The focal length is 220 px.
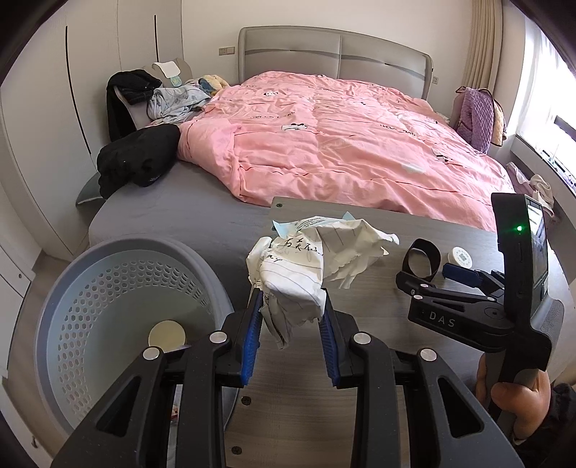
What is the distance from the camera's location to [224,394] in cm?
12.6

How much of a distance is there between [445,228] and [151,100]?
163.4 cm

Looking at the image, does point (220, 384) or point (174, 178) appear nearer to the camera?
point (220, 384)

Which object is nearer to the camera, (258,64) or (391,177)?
(391,177)

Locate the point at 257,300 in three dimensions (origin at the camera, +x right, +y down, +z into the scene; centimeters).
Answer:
(-1.5, 2.6, 10.3)

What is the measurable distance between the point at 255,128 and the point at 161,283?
0.64 metres

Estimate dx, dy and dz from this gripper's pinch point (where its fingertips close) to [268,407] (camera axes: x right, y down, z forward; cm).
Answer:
(-1.6, 9.2, 1.0)

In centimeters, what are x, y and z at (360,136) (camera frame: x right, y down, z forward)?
(23.2, -35.8, 63.6)

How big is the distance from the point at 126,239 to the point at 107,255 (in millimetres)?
42

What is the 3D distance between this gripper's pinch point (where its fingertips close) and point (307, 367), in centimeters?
7.5

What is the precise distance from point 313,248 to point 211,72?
7.368ft

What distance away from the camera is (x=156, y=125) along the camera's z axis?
55.8 centimetres

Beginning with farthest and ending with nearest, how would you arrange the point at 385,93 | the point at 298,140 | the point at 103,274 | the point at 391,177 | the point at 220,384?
the point at 385,93 → the point at 298,140 → the point at 391,177 → the point at 103,274 → the point at 220,384

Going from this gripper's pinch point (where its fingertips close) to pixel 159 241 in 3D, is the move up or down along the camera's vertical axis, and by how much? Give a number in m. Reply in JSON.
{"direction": "up", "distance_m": 0.040}

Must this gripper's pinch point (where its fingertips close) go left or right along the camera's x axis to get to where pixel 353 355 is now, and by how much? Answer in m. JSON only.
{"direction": "right", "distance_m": 0.023}

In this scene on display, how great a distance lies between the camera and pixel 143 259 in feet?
0.77

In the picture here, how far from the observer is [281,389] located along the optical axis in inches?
5.94

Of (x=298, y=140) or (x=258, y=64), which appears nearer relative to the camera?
(x=298, y=140)

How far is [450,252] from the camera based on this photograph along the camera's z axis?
24.0 centimetres

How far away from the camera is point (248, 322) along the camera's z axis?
0.291ft

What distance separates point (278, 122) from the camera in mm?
750

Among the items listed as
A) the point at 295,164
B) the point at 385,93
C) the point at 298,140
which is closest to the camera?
the point at 295,164

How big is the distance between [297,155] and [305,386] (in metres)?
0.56

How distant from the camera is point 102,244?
0.20 m

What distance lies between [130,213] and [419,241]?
64.4 centimetres

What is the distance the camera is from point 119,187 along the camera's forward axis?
22.15 inches

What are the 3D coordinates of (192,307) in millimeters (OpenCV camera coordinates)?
(-136, 87, 283)
